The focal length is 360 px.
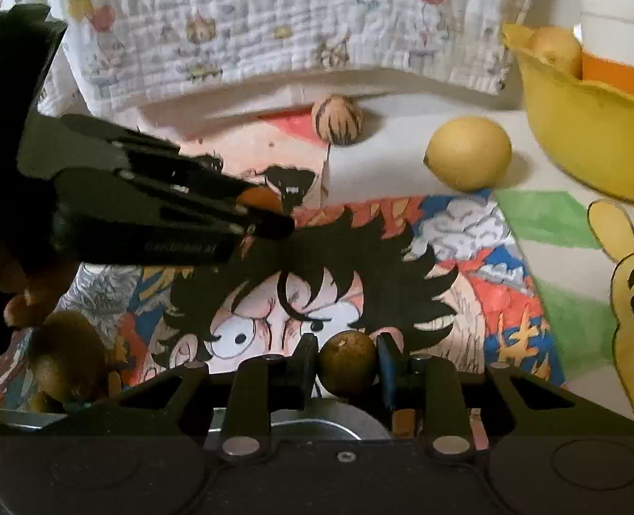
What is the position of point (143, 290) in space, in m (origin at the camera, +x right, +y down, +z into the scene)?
(-0.131, 0.025, 0.248)

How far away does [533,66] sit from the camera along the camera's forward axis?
186mm

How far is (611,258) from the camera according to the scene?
0.572ft

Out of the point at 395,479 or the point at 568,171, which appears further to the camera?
the point at 568,171

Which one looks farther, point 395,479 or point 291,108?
point 291,108

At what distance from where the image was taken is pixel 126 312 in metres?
0.24

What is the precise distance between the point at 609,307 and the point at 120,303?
330 millimetres

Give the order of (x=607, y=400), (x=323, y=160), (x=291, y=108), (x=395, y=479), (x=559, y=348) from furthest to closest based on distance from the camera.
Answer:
(x=291, y=108) → (x=323, y=160) → (x=559, y=348) → (x=607, y=400) → (x=395, y=479)

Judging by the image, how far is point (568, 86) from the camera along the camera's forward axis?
6.45 inches

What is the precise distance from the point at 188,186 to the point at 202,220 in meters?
0.08

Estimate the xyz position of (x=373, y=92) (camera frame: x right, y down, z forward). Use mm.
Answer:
(55, -168, 336)

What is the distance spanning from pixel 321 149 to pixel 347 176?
0.200ft

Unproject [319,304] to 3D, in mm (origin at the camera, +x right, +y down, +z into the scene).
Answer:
(2, 27, 204)

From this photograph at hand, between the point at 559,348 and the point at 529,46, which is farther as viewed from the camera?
the point at 529,46

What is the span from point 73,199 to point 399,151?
0.27 meters

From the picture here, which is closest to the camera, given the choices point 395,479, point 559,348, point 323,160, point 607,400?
point 395,479

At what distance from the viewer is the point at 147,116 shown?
1.180 feet

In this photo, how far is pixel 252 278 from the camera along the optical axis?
233mm

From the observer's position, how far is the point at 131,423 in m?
0.06

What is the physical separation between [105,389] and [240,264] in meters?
0.13

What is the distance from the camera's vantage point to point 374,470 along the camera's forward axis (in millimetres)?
49

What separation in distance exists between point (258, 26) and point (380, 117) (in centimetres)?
15.7

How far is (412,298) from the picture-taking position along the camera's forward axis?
0.635 ft
